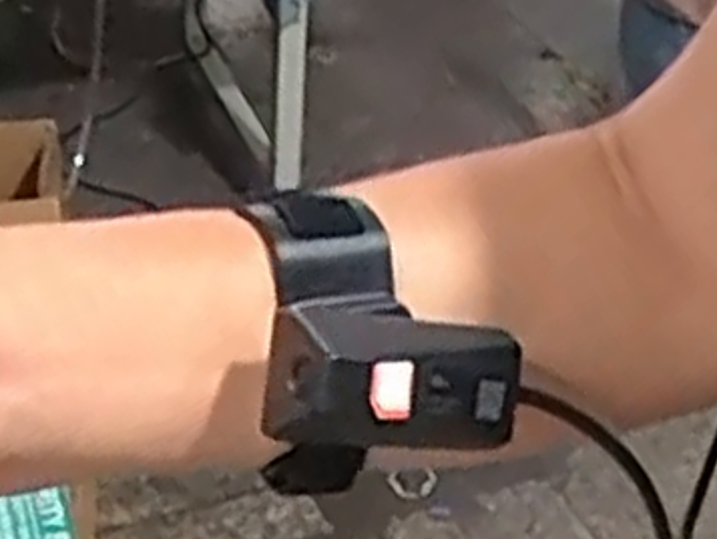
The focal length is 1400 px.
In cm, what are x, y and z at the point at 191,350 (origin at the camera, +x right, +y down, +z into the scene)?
(-4.4, 2.1, 36.9)

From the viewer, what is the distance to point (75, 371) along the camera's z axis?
1.152 feet

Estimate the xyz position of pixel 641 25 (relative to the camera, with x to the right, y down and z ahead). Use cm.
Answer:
(39.4, -33.9, 194.8)

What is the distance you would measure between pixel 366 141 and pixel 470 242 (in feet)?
6.120

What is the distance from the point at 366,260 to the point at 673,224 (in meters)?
0.091

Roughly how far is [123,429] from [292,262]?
6.5cm

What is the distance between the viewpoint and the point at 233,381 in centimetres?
37.3

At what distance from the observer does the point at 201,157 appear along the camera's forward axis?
2.283 metres

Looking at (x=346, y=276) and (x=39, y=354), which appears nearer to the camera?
(x=39, y=354)

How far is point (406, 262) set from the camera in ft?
1.350

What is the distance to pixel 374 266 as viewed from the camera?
392mm

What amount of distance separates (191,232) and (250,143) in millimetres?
1942

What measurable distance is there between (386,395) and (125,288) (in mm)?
75

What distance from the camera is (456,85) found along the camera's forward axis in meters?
2.411

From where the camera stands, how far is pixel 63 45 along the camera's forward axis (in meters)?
2.573

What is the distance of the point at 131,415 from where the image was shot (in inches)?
14.13

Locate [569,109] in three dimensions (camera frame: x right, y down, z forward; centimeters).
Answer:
(36.8, -27.9, 244.5)

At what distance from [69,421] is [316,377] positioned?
2.50 inches

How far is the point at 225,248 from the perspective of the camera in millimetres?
385
